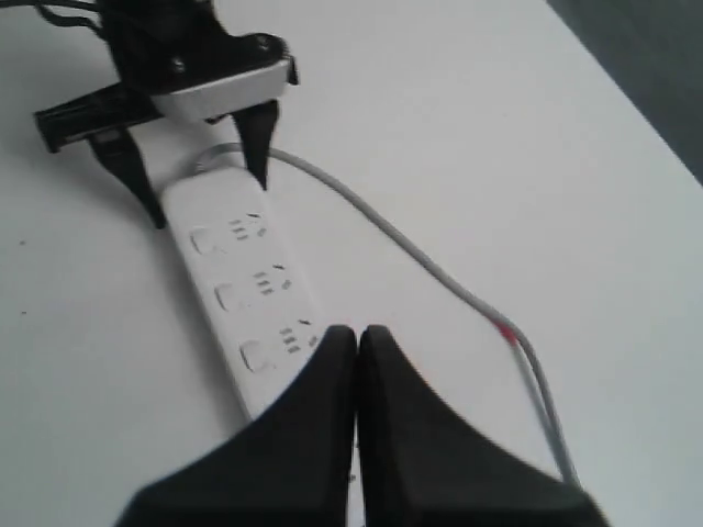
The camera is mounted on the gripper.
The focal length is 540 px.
1. Depth reading at the switch @ (x=253, y=348)?
Somewhere near 34.8 centimeters.
2. Tell me the along-axis distance from the gripper's tips to the power strip @ (x=269, y=324).
21.5 centimeters along the approach axis.
